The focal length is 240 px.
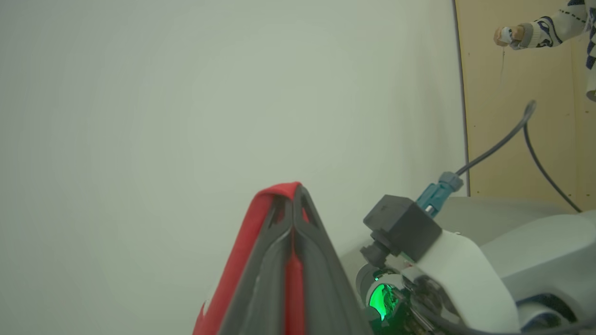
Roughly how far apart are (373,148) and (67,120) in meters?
0.81

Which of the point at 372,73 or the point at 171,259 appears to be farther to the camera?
the point at 372,73

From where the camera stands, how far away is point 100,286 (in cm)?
40.7

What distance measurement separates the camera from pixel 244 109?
0.57 meters

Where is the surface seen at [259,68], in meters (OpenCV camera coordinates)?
(-0.099, -0.253, 0.591)

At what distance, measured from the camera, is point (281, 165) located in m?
0.64

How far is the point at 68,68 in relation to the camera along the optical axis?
0.37 metres

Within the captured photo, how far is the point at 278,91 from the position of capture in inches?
24.61

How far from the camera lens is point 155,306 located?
1.512ft

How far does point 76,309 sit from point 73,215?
166 mm

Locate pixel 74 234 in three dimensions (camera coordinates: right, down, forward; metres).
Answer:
(-0.388, 0.117, 0.386)

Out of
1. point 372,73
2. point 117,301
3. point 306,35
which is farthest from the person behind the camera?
point 372,73

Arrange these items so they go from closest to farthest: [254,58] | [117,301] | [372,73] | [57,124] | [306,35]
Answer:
[57,124], [117,301], [254,58], [306,35], [372,73]

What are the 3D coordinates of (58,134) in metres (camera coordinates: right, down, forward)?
(-0.403, -0.055, 0.368)

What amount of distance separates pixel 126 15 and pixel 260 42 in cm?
28.9

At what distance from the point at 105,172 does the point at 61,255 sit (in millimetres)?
154

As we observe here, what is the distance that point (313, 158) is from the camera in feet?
2.32

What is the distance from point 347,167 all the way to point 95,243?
67.3 centimetres

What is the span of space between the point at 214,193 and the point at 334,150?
15.74 inches

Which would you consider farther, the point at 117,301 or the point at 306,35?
the point at 306,35

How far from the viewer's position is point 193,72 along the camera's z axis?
49.6 cm

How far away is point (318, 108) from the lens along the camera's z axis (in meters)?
0.71
